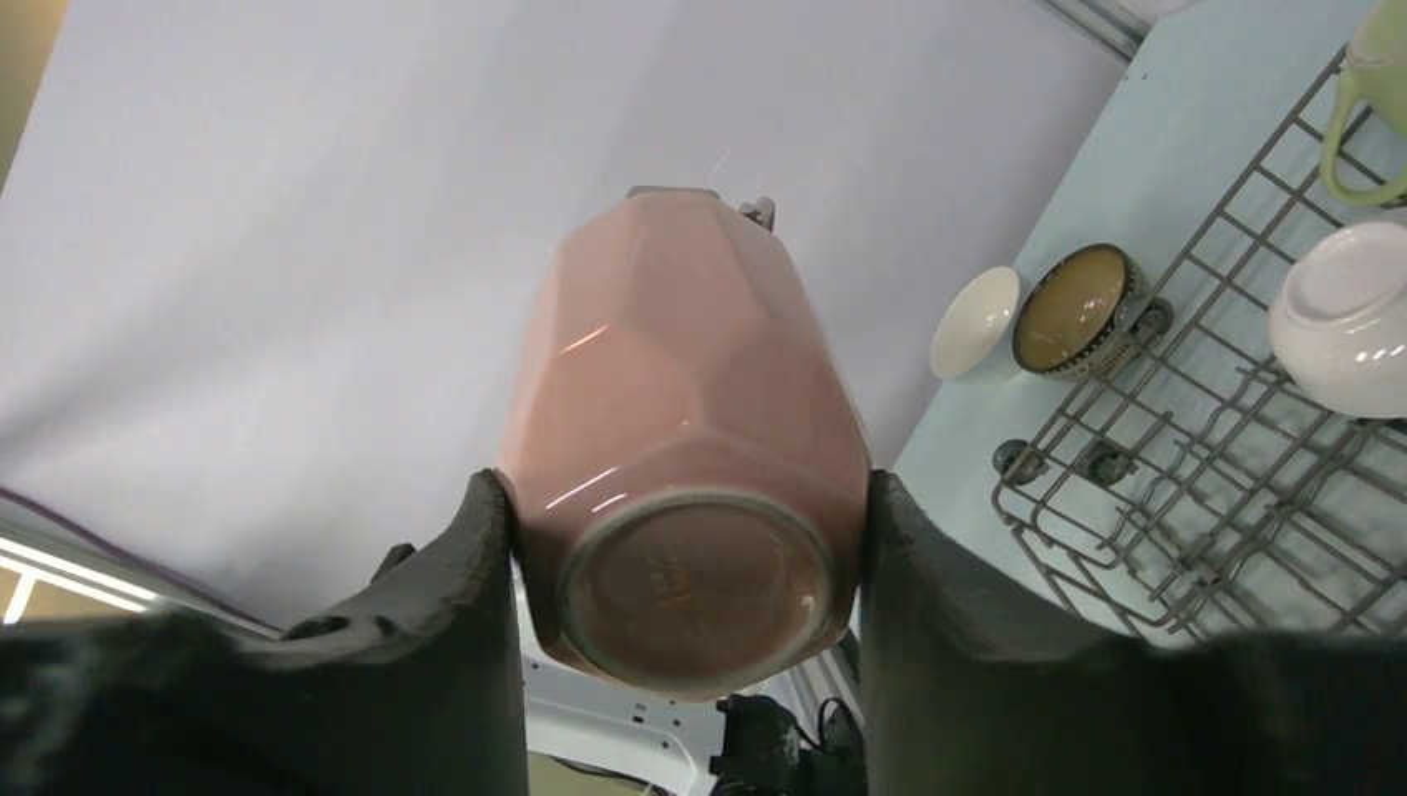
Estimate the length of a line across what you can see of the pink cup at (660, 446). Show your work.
Actual size ≈ 6.4 cm
Edges: (505, 478), (851, 408)
Size in the image = √((851 − 505)² + (478 − 408)²) = 353 px
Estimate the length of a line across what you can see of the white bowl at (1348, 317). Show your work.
Actual size ≈ 9.3 cm
Edges: (1337, 231), (1337, 412)
Size in the image = 412 − 231 = 181 px
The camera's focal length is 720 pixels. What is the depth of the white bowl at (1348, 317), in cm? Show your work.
Depth = focal length × actual size ÷ size in the image = 720 × 9.3 ÷ 181 = 37.0 cm
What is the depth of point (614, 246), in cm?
15.8
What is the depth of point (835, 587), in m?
0.124
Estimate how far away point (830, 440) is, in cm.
12.4
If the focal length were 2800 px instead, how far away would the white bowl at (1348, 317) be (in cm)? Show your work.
Depth = focal length × actual size ÷ size in the image = 2800 × 9.3 ÷ 181 = 143.9 cm
